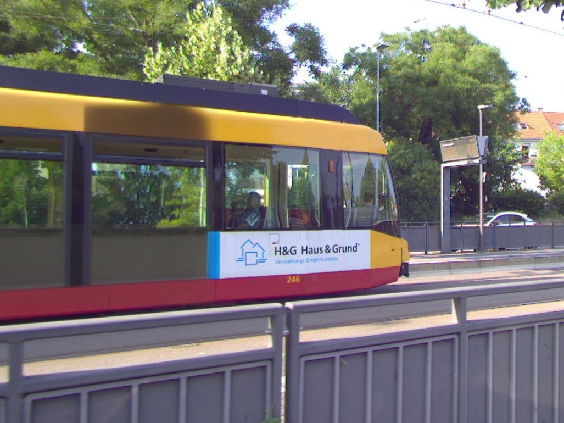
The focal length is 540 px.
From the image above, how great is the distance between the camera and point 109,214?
303 inches

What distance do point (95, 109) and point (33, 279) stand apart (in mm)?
2195

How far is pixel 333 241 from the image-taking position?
8800 millimetres

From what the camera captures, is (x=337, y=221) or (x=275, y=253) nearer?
(x=275, y=253)

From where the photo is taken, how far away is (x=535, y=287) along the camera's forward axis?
10111 millimetres

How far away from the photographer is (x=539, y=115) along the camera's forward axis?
2617 inches

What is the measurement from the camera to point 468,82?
2447cm

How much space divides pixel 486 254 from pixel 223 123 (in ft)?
28.6

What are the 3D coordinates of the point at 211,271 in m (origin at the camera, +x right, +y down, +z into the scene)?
(-0.98, 0.82, 7.96)

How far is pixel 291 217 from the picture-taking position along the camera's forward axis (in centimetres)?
1098

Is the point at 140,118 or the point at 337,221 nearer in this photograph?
the point at 140,118

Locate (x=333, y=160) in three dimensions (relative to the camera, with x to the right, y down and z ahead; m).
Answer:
(0.85, -0.81, 8.86)

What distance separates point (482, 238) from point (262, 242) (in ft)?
37.1

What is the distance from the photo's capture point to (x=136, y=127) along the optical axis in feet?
25.2

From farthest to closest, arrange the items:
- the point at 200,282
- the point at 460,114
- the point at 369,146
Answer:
the point at 460,114, the point at 369,146, the point at 200,282

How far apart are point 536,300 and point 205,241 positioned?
5.62 m

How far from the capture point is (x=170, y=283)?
7738 millimetres

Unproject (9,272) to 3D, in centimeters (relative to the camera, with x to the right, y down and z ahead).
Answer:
(-323, 70, 705)

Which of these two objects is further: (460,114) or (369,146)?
(460,114)

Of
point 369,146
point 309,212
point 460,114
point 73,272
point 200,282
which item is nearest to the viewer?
point 73,272

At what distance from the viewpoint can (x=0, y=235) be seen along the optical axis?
276 inches

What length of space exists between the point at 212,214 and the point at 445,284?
5365 mm

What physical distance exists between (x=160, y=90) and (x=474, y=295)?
6.20 m
